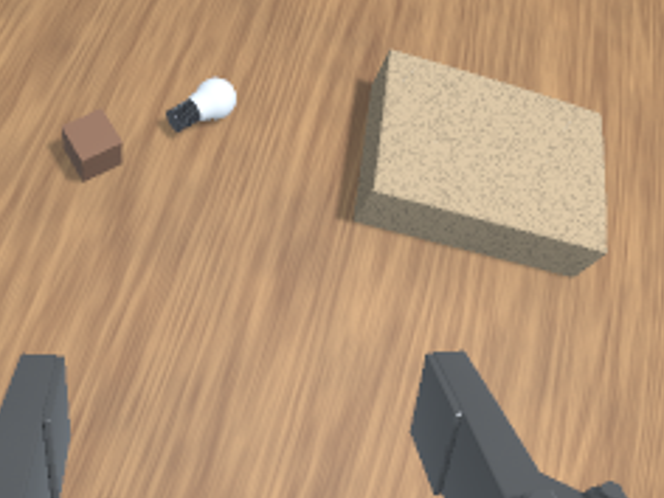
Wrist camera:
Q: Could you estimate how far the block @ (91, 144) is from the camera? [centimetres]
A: 37.8 cm
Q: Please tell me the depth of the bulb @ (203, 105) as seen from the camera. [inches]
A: 16.1 in
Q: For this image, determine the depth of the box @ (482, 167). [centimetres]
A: 41.6 cm
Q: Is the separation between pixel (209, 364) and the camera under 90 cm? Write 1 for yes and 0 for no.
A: 1
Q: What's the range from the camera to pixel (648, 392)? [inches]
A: 17.1 in
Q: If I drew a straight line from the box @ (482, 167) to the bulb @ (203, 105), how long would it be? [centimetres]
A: 15.3 cm
